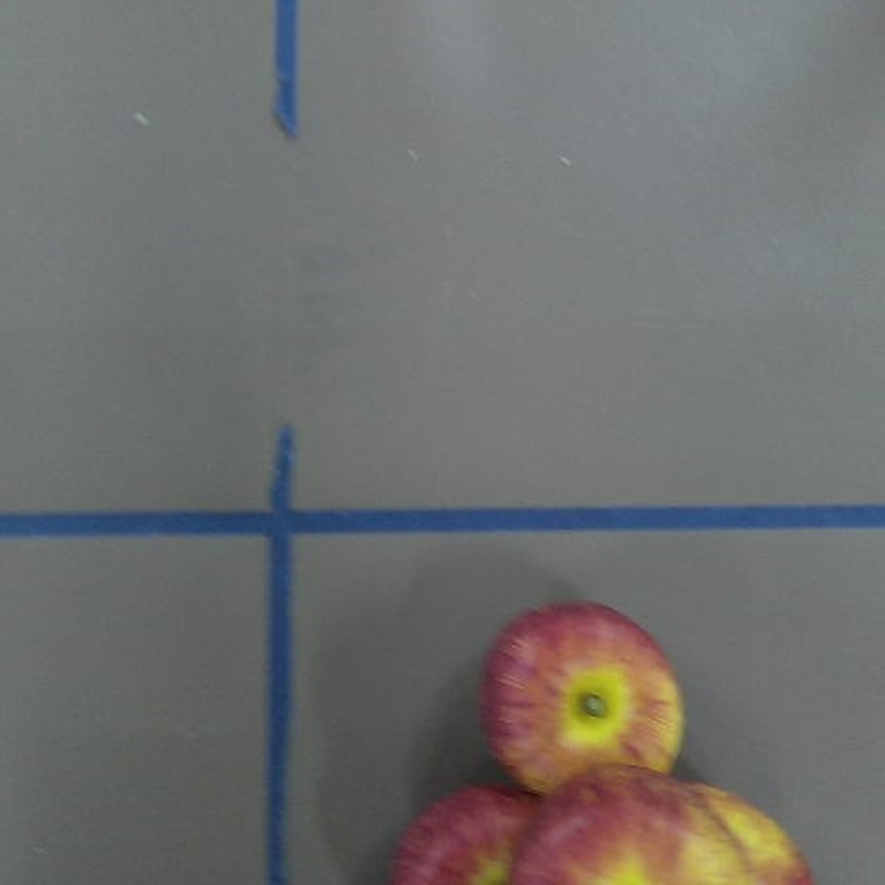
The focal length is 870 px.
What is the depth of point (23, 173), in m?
0.381
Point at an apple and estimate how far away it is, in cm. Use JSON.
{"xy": [577, 687], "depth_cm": 29.5}
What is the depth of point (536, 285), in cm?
38.2
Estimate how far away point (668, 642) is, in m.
0.357
